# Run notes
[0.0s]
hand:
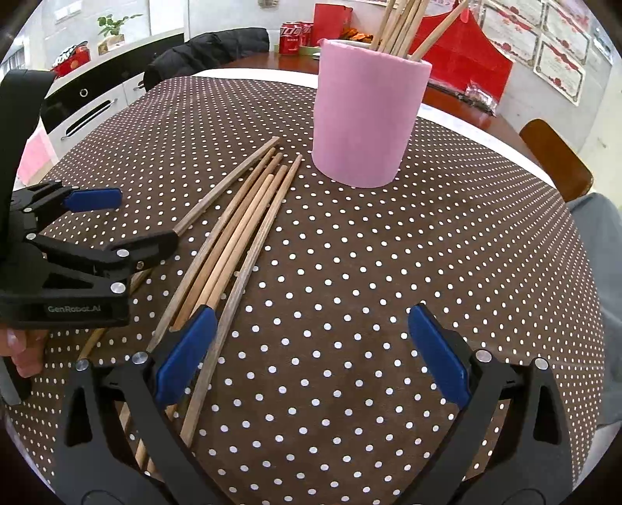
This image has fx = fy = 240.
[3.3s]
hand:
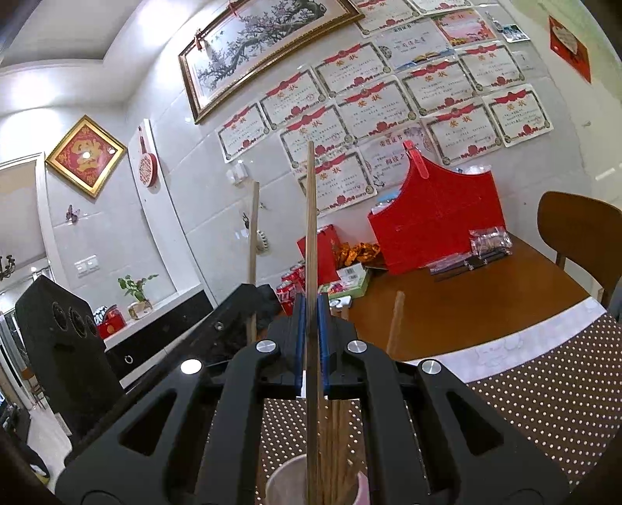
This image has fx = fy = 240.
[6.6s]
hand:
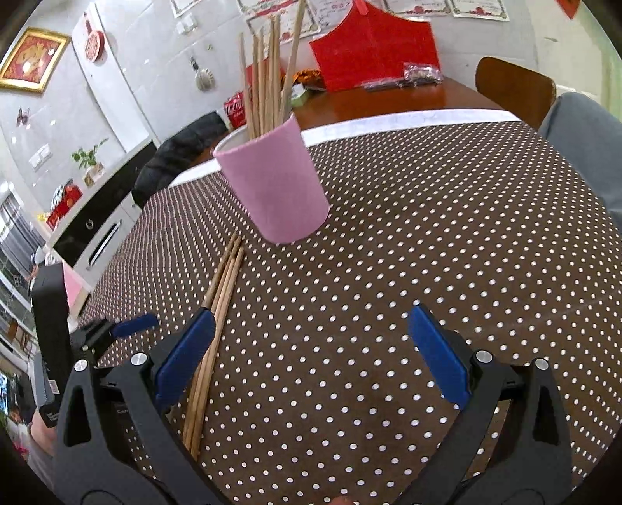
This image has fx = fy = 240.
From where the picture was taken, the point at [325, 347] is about 6 inches away.
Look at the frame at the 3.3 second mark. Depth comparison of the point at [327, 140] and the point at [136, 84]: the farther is the point at [136, 84].
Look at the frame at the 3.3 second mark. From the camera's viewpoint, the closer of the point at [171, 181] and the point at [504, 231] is the point at [504, 231].
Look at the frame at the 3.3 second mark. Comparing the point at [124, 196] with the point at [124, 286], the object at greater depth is the point at [124, 196].
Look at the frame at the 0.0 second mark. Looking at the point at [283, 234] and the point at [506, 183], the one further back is the point at [506, 183].
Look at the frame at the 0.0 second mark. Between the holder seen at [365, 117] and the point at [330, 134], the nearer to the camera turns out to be the holder seen at [365, 117].
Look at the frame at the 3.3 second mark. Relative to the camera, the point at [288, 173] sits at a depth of 38 inches.
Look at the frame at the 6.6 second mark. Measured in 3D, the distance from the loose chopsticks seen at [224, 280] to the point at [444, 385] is 9 inches.
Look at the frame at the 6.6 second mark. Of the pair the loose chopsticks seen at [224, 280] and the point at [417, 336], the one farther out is the loose chopsticks seen at [224, 280].
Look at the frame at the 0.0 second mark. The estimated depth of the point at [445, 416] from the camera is 4 inches.
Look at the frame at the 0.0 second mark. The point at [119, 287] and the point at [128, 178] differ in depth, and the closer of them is the point at [119, 287].
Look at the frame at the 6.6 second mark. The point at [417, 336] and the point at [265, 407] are 5 inches apart.
